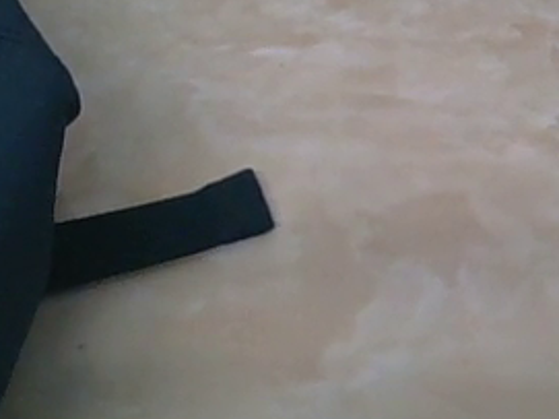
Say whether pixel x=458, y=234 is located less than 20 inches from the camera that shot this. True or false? true
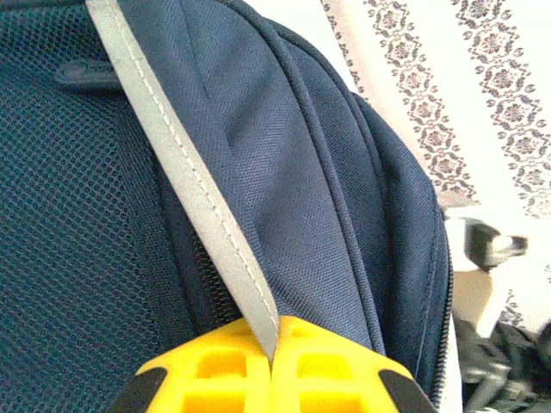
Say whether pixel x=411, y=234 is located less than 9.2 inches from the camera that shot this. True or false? true
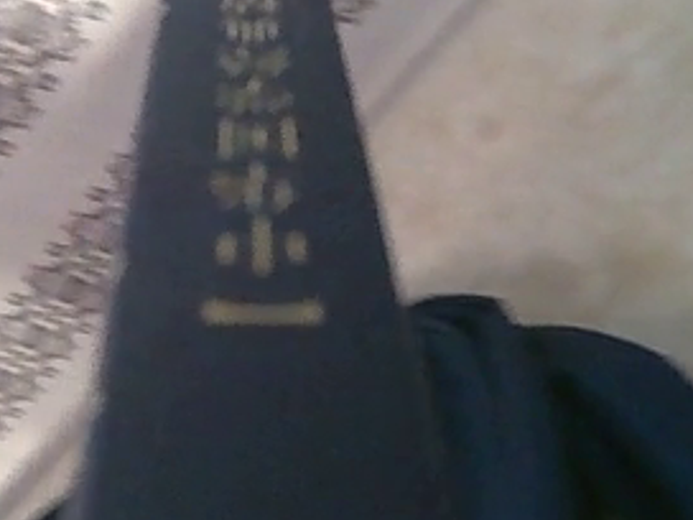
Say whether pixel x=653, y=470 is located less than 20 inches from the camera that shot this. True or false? true
